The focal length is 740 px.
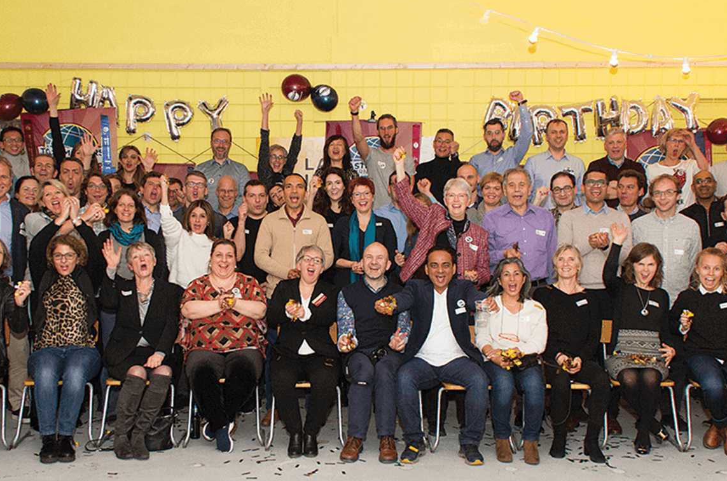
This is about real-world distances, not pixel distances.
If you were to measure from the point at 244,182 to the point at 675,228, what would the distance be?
3.50m

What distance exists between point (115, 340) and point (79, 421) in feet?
2.83

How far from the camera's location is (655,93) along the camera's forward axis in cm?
748

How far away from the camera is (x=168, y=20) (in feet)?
24.0

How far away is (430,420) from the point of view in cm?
487

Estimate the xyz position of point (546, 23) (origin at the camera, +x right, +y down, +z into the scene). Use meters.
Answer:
(1.83, -2.17, 7.45)

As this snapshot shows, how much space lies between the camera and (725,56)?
24.6ft

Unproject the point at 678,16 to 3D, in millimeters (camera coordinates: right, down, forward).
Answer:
(3140, -2240, 7485)

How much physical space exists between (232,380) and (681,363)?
2754 mm

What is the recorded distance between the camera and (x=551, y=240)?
503 cm

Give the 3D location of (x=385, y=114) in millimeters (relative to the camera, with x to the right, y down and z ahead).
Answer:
(187, -1100, 6486)

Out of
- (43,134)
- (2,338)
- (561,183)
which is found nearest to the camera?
(2,338)

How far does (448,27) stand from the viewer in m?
7.41

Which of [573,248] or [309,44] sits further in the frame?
[309,44]

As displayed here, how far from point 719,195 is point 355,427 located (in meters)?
3.84

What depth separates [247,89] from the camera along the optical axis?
24.1ft

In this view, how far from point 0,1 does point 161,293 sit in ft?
14.5

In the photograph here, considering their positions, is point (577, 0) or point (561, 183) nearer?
point (561, 183)

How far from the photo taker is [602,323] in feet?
15.2

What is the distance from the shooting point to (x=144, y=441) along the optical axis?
428cm

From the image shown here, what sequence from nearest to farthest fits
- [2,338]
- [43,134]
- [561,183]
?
[2,338] < [561,183] < [43,134]

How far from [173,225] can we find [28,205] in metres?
1.19
